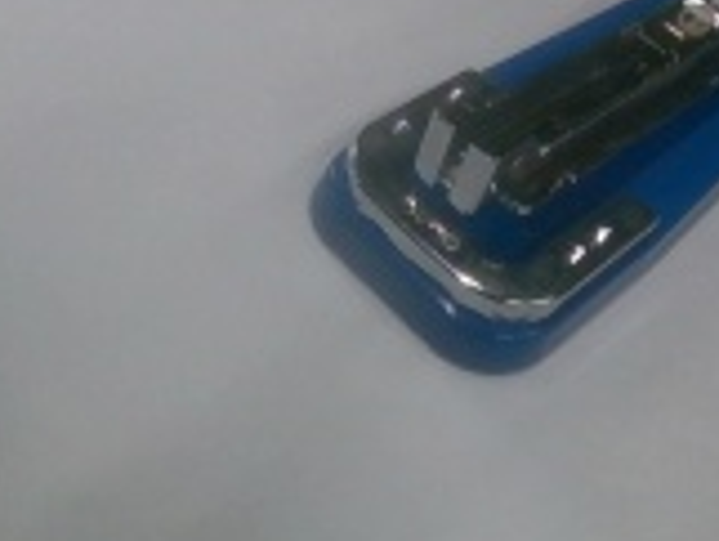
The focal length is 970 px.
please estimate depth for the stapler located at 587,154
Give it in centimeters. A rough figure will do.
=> 19
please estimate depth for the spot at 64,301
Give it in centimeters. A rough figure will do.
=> 18
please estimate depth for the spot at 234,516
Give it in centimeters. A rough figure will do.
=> 16
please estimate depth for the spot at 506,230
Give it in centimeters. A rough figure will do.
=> 19
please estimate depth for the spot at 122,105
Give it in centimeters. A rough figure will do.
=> 21
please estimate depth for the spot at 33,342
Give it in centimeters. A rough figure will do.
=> 17
